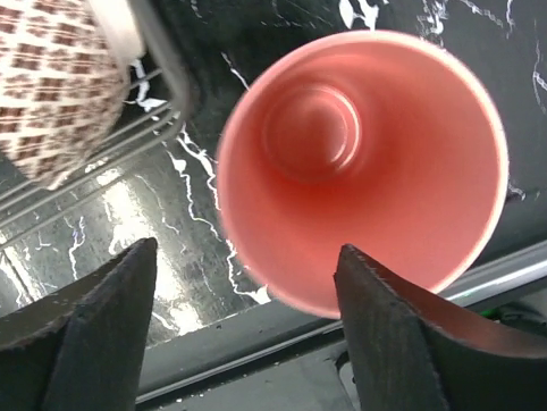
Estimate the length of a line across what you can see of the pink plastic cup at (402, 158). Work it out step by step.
Physical size ≈ 8.7 cm
Edge pixels: (220, 205), (504, 132)
Apparent size = √((504 - 220)² + (205 - 132)²) = 293 px
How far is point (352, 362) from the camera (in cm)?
13.0
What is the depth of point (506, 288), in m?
0.274
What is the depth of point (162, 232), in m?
0.272
